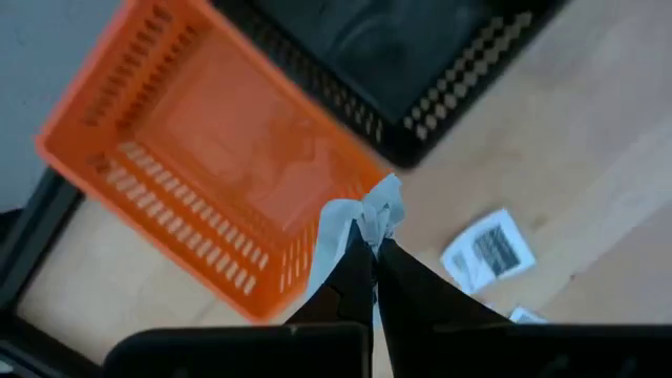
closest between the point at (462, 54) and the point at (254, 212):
point at (462, 54)
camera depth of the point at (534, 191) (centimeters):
22
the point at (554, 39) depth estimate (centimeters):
19
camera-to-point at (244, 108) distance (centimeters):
21
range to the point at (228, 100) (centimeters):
21
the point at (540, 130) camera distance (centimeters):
21
